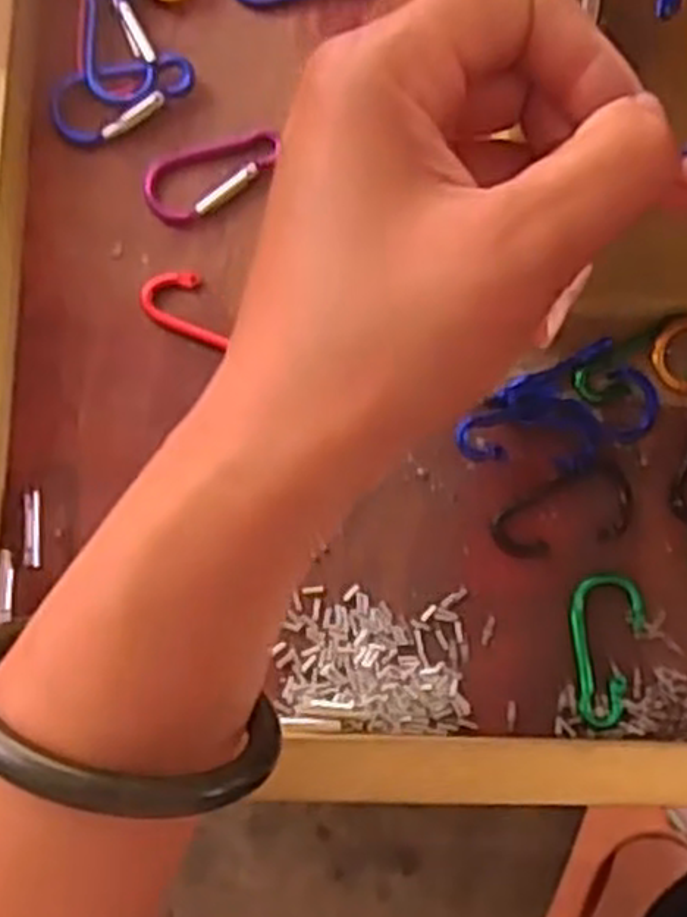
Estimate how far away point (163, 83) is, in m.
0.32
